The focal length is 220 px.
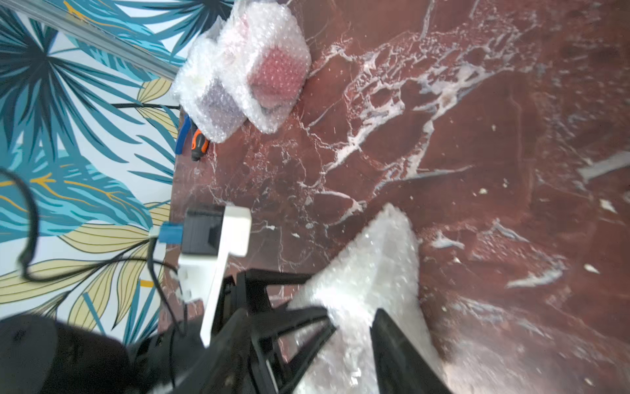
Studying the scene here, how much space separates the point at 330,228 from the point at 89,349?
0.723ft

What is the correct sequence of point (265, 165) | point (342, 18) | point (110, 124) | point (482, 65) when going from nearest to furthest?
point (482, 65)
point (342, 18)
point (265, 165)
point (110, 124)

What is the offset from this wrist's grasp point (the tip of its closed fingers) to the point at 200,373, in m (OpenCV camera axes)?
(-0.031, -0.003, -0.032)

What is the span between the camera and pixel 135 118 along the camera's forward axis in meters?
0.616

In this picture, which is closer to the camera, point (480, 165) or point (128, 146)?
point (480, 165)

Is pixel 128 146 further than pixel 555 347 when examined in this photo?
Yes

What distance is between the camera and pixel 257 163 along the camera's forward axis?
1.275ft

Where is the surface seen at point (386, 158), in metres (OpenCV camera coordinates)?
(0.085, -0.036, 0.244)

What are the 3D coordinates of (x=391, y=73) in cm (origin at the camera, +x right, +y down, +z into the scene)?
(9.3, -12.7, 25.0)

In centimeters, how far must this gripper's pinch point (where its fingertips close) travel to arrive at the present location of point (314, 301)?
8.9

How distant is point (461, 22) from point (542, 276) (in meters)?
0.216

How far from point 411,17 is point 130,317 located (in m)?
0.852

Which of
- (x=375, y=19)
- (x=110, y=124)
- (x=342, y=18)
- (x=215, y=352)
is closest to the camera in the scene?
(x=215, y=352)

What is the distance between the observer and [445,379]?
191mm

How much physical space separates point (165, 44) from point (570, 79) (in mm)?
757

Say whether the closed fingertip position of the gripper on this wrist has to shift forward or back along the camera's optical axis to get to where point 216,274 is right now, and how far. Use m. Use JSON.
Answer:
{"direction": "forward", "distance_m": 0.064}

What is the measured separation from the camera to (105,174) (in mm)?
565

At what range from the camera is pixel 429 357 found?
7.14 inches

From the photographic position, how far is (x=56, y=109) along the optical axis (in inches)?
19.78

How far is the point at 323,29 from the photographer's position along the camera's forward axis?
0.323 metres

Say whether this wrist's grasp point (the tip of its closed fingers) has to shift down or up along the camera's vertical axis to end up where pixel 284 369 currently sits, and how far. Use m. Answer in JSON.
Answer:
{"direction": "down", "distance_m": 0.076}

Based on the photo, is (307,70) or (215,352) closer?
(215,352)

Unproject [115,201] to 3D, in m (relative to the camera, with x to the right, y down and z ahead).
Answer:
(-0.509, 0.020, 0.578)

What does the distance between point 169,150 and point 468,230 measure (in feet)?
2.506

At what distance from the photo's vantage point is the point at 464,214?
19.5 centimetres

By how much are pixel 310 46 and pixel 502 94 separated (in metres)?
0.255

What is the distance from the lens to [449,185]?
205 millimetres
